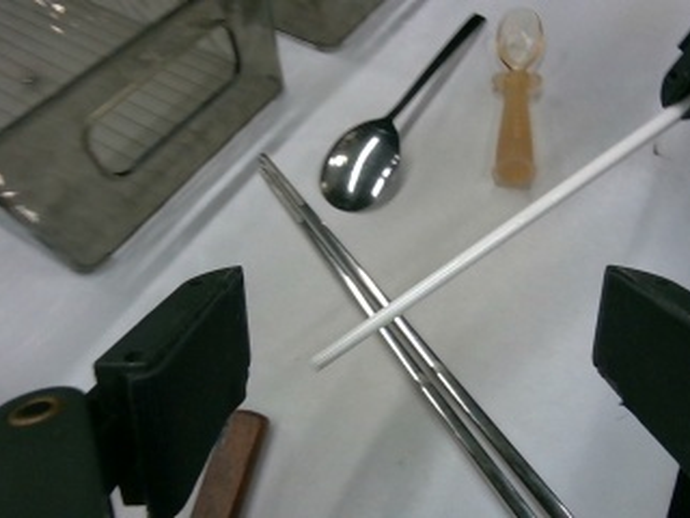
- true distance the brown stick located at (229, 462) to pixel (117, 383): 11.3 cm.
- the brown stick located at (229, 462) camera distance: 16.4 cm.
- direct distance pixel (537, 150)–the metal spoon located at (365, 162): 9.4 cm.
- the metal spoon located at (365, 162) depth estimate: 23.1 cm.
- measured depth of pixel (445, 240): 21.6 cm.
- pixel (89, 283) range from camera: 21.7 cm.
